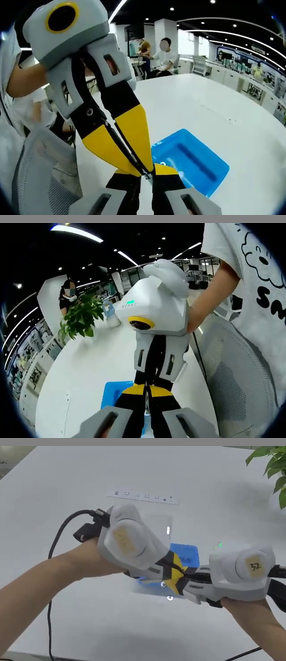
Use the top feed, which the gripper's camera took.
distance camera the spot at pixel [214, 132]
In millimeters, please.
298

What's the distance to the spot at pixel [232, 109] from the camera position in millimeters?
408

At what distance from the camera does the spot at pixel [85, 158] appear in millimeters?
244

Which would the camera see as farther away: the spot at pixel [215, 49] or the spot at pixel [67, 107]?
spot at pixel [215, 49]

I need to know if the spot at pixel [88, 134] is closer than 40 millimetres to the camera. True or false?
false

How far does the camera sit from the spot at pixel [136, 116] in millimeters?
68

